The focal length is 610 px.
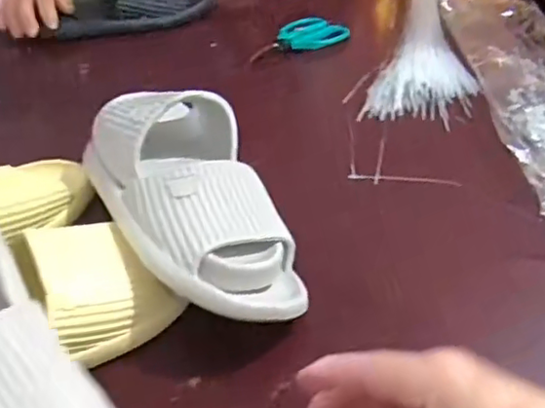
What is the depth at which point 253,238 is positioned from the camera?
0.453 m

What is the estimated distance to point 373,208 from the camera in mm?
582

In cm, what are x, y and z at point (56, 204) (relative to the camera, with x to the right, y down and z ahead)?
(-18.9, 0.1, 53.3)

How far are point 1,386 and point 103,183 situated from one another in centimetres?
21.8

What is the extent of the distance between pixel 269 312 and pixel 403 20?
21.25 inches

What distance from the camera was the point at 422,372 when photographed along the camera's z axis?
27.8cm

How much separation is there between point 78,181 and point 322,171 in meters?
0.236

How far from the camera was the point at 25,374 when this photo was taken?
337 mm

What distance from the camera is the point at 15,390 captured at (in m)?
0.332

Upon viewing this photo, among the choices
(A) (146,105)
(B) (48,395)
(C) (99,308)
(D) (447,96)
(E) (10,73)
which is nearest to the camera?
(B) (48,395)

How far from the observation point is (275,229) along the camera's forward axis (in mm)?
470

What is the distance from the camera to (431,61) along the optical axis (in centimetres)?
73.8

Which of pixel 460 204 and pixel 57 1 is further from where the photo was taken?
pixel 57 1

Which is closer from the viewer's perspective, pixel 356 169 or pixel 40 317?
pixel 40 317

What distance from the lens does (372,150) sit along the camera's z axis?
61.8cm

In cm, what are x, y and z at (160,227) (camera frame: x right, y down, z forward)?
(-8.2, 1.7, 44.7)

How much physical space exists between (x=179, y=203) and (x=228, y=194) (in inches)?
1.60

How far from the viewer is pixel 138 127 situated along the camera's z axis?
0.496 meters

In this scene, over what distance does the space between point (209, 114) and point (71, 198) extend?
15.3cm

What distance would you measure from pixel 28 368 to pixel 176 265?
12.2cm

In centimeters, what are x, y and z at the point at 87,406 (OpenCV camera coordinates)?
(-10.5, 11.4, 34.4)

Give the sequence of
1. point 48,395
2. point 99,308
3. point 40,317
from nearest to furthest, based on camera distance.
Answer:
point 48,395 < point 40,317 < point 99,308
